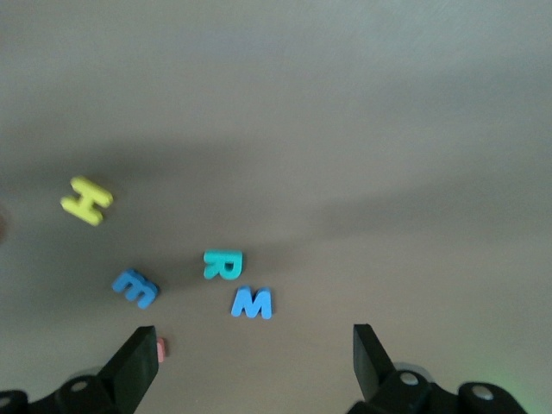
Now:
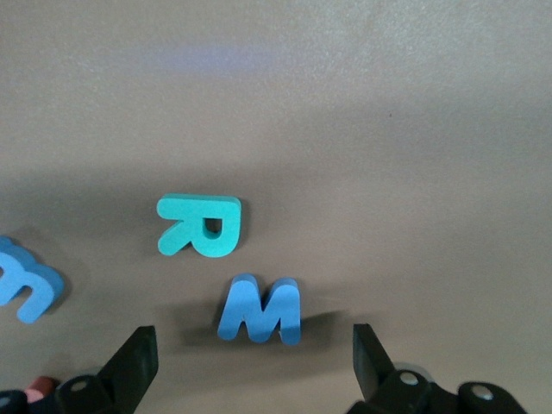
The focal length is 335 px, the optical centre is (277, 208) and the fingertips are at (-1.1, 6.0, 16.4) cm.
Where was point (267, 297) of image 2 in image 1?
[255, 296]
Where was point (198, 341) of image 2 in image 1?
[222, 317]
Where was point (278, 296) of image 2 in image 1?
[260, 296]
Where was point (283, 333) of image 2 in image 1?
[263, 313]
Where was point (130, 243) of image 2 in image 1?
[190, 272]
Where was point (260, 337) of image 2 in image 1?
[251, 315]
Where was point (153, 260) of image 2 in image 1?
[201, 280]
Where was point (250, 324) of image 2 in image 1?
[247, 309]
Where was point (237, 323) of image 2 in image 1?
[240, 308]
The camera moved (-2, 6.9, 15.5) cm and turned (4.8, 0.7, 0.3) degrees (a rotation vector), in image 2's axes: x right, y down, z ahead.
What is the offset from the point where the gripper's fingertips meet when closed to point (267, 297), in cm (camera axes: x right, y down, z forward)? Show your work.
Match in image 1: (255, 296)
Lens distortion: small
With the camera's turn undone = (255, 296) rotated by (-4.8, -0.7, -0.3) degrees = (251, 327)
Parallax in y = 327 - 297 = 30 px
Pixels from centre = 327 - 208 = 119 px
Depth = (focal length * move down - pixels from centre * move ahead) / parallax = (335 * 6.9 - 119 * 15.5) / 30 = (2311.5 - 1844.5) / 30 = 467 / 30 = 15.6 cm
Right of the camera = (x - centre x) * depth / focal length = (267 - 277) * 15.6 / 335 = -0.5 cm
Down from the camera = (y - centre y) * depth / focal length = (297 - 208) * 15.6 / 335 = 4.1 cm
Offset = (right, down, depth) - fingertips = (-0.5, 4.1, 15.6) - (-1.1, 6.0, 16.4) = (0.6, -1.9, -0.8) cm
Between the fingers? no
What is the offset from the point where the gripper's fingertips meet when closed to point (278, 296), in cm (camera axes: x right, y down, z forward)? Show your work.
Match in image 1: (260, 296)
Lens distortion: small
With the camera's turn undone = (260, 296) rotated by (-4.8, -0.7, -0.3) degrees = (256, 327)
Parallax in y = 327 - 296 = 31 px
Pixels from centre = 327 - 208 = 119 px
Depth = (focal length * move down - pixels from centre * move ahead) / parallax = (335 * 6.9 - 119 * 15.5) / 31 = (2311.5 - 1844.5) / 31 = 467 / 31 = 15.1 cm
Right of the camera = (x - centre x) * depth / focal length = (278 - 277) * 15.1 / 335 = 0.0 cm
Down from the camera = (y - centre y) * depth / focal length = (296 - 208) * 15.1 / 335 = 4.0 cm
Offset = (right, down, depth) - fingertips = (0.0, 4.0, 15.1) - (-1.1, 6.0, 16.4) = (1.1, -2.0, -1.3) cm
Between the fingers? no
